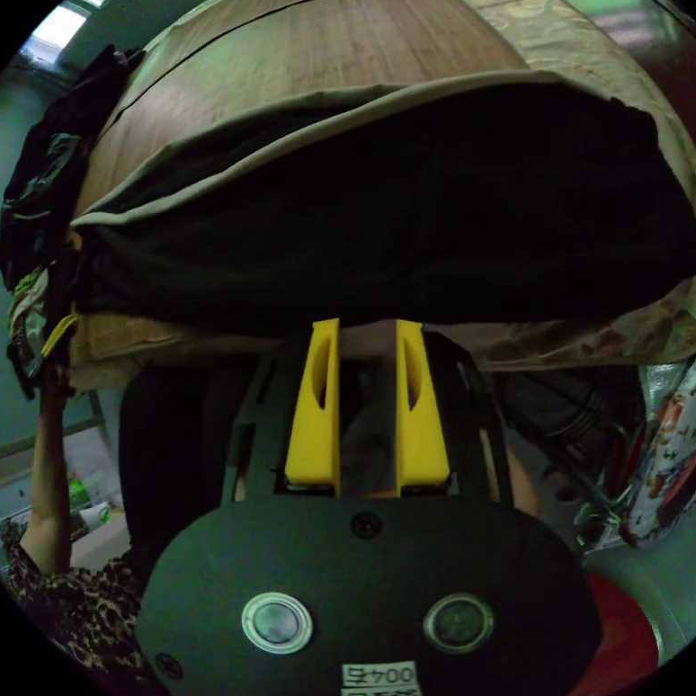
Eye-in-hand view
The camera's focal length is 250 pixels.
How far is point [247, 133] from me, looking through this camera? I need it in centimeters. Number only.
26.4
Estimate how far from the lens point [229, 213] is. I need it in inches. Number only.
10.9
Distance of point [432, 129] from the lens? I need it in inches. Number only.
7.2
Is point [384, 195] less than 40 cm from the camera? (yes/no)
yes
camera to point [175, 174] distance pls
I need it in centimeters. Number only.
31.1
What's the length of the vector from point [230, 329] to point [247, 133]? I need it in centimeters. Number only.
27.6
